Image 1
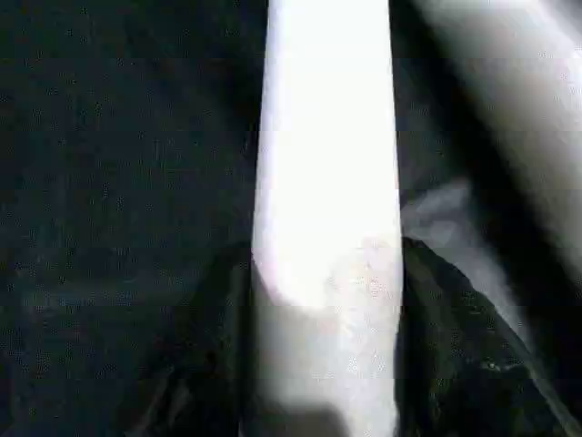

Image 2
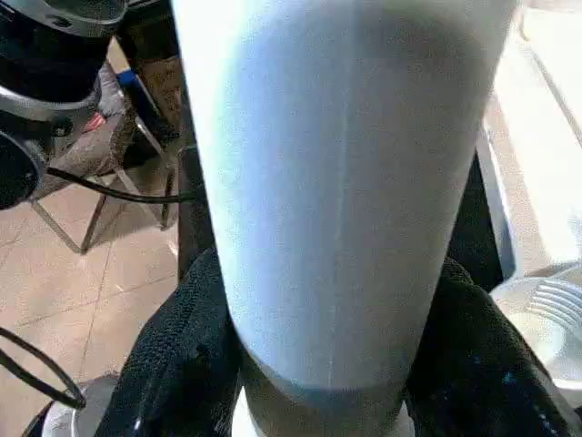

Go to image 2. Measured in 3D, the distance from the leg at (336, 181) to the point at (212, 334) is 1.5 in.
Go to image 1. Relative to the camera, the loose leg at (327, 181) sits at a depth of 3.6 in.
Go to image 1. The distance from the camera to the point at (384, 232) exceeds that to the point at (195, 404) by 1.0 in.
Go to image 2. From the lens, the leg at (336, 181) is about 1.9 in away.
